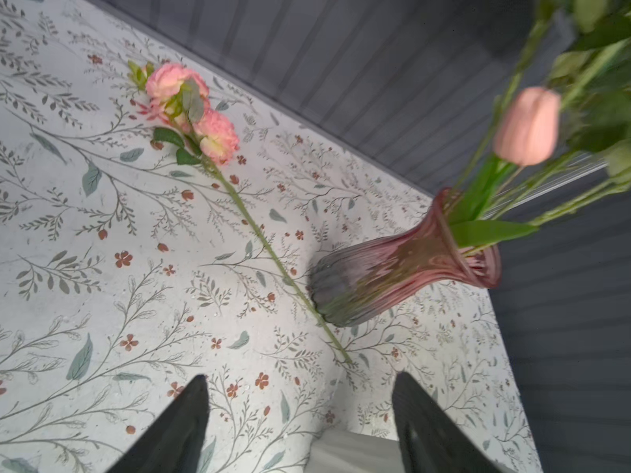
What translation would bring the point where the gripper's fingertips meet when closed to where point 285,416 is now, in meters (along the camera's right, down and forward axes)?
(-0.029, 0.145, 0.212)

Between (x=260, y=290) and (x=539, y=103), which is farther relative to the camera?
(x=260, y=290)

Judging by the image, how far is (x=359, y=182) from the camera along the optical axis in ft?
1.89

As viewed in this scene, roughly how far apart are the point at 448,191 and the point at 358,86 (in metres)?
0.35

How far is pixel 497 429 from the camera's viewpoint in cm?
53.5

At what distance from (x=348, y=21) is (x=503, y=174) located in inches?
14.33

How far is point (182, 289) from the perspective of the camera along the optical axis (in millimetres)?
289

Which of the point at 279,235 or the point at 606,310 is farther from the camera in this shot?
the point at 606,310

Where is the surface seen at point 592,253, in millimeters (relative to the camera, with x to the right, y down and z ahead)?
(635, 36, 646)

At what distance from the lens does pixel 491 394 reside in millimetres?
570

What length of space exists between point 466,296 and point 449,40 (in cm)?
50.7

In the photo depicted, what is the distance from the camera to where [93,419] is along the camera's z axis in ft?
0.69

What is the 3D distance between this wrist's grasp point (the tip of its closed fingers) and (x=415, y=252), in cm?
21.2

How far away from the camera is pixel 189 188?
0.34 m

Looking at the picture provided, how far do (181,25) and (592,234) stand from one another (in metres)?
0.95

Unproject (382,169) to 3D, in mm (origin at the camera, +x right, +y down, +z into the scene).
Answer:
(161, -152, 656)

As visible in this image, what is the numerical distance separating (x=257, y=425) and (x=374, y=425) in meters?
0.18

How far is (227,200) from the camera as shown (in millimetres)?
366

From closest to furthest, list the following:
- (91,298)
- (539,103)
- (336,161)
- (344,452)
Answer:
(539,103) < (91,298) < (344,452) < (336,161)

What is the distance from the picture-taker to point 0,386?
18.8 cm

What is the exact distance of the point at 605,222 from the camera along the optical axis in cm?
64.3

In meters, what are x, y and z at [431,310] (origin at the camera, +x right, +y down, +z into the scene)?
(0.235, 0.141, 0.557)

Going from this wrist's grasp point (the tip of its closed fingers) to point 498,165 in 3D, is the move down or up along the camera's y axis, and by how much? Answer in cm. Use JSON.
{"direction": "up", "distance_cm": 10.2}

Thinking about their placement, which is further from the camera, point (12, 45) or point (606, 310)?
point (606, 310)

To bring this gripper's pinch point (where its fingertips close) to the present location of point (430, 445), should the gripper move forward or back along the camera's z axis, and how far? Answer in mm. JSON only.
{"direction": "back", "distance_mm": 23}

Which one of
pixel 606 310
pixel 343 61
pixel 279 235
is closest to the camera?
pixel 279 235

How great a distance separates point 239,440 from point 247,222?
239mm
